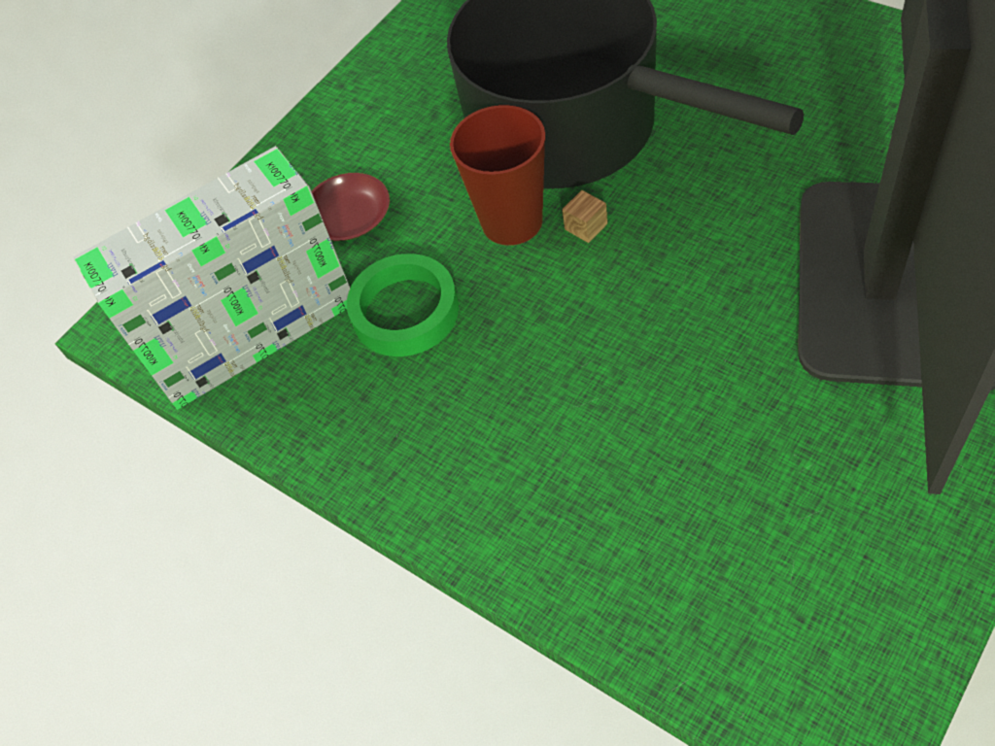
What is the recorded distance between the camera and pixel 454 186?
1.064 m

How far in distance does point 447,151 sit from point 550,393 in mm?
321

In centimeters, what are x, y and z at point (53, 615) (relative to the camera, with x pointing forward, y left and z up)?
(172.4, 72.6, -39.7)

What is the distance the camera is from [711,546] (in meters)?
0.817

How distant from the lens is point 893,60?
1.079 metres

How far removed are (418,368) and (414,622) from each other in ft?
2.609

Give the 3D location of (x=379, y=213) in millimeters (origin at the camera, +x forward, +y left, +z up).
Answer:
(1046, 117, 159)

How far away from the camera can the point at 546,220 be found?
1.022m

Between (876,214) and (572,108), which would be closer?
(876,214)

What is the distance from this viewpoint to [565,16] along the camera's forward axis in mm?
1102

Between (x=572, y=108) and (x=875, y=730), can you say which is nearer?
(x=875, y=730)

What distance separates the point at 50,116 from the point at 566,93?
1740mm

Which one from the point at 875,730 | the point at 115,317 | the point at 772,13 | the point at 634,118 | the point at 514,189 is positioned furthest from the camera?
the point at 772,13

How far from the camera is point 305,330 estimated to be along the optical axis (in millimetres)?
982

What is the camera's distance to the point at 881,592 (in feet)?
2.560

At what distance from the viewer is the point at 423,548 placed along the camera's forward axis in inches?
33.41

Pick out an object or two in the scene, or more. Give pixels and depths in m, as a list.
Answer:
- cube (585, 216): 0.981 m
- bowl (351, 204): 1.063 m

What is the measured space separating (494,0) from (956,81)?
1.667 feet
